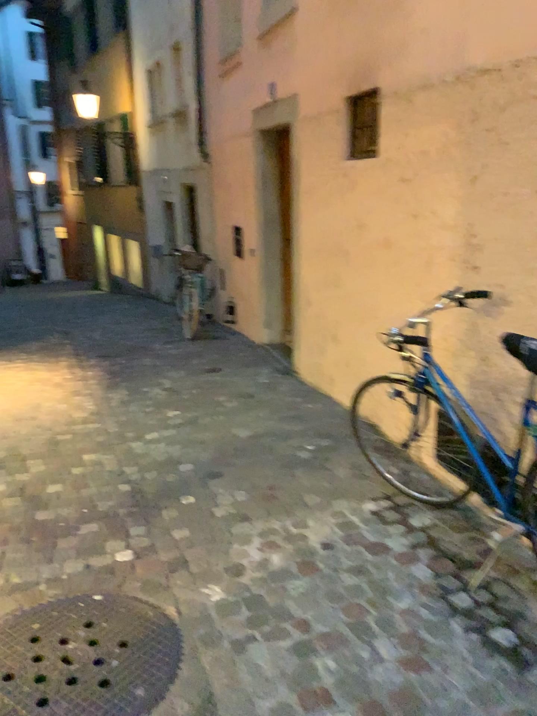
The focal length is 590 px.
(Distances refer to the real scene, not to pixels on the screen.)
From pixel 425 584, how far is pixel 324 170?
3.09m

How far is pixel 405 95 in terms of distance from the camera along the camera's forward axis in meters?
3.08

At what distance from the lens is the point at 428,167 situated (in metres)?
2.91

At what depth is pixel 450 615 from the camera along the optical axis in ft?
6.51

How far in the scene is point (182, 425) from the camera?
13.1 ft

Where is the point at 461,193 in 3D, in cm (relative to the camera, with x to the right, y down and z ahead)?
(87, -70, 264)

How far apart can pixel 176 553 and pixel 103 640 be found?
0.55 m

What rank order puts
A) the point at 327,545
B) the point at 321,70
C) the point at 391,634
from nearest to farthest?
the point at 391,634, the point at 327,545, the point at 321,70

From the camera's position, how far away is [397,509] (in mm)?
2715

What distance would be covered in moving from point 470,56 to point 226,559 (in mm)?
2341

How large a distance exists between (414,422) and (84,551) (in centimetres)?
155

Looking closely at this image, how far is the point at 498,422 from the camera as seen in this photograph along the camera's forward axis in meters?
2.52

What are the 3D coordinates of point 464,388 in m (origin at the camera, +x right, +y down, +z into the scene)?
(0.92, 0.18, 2.75)

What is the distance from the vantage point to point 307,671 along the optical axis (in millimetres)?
1767

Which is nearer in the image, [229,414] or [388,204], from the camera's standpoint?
[388,204]

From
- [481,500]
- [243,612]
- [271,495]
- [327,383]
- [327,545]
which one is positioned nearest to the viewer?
[243,612]

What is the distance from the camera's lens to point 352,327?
13.2ft

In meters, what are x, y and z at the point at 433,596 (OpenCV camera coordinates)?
(0.59, 0.87, 2.09)

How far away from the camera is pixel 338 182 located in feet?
13.5

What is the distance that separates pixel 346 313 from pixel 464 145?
1.69 meters

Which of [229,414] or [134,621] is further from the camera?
[229,414]

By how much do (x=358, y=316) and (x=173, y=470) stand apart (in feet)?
5.18
